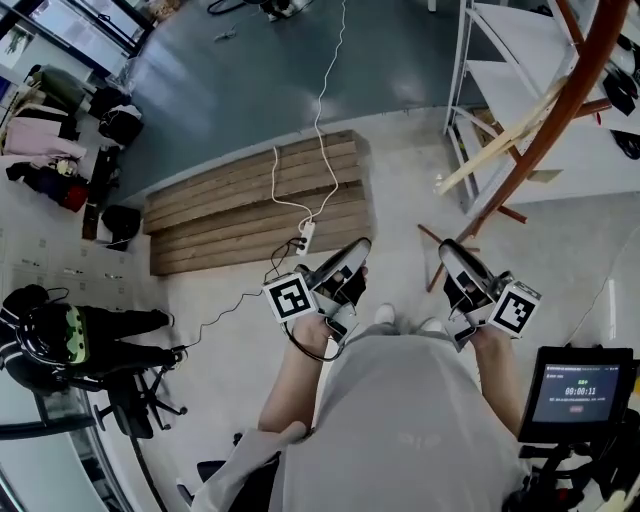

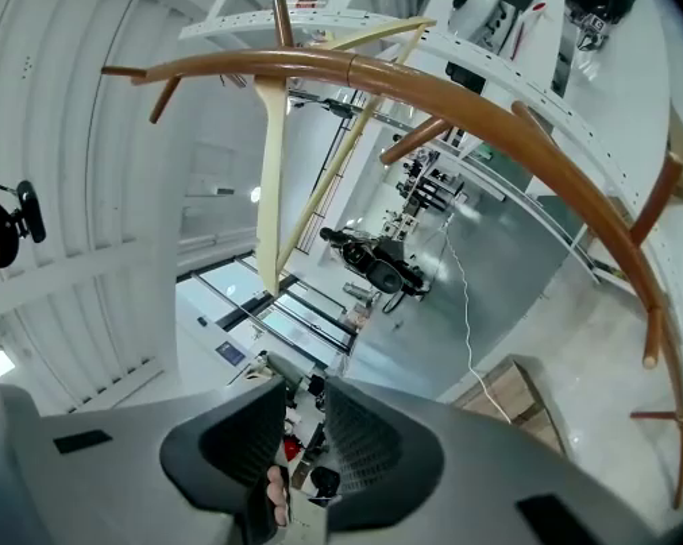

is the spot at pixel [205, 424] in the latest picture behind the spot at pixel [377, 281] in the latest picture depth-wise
No

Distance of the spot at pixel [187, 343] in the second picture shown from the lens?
About 267 centimeters

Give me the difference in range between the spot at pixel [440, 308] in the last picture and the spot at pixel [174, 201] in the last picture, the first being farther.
About 66 centimeters

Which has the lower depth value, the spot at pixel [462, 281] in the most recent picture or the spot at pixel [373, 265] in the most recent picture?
The spot at pixel [462, 281] in the most recent picture

